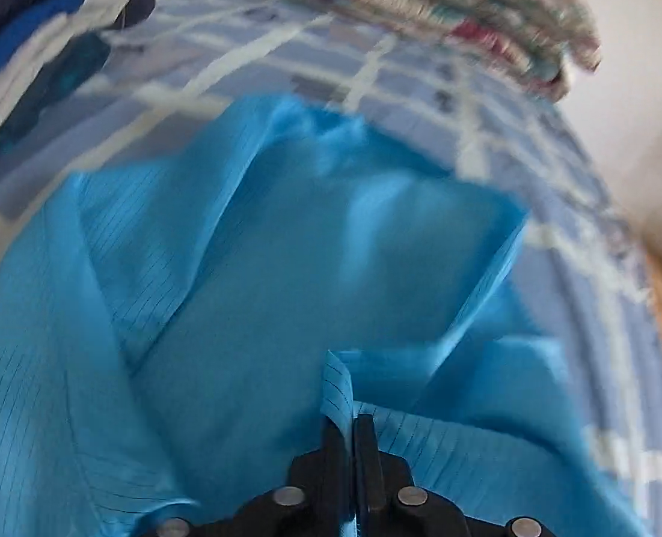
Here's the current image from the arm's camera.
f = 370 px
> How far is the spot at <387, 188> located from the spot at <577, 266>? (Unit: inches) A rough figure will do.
8
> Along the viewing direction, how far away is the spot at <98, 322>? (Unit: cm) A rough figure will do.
13
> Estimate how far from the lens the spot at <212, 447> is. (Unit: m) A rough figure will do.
0.12
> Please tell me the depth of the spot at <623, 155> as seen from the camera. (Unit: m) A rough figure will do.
1.08
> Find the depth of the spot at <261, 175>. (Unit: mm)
205
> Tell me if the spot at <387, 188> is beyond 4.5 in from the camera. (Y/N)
Y
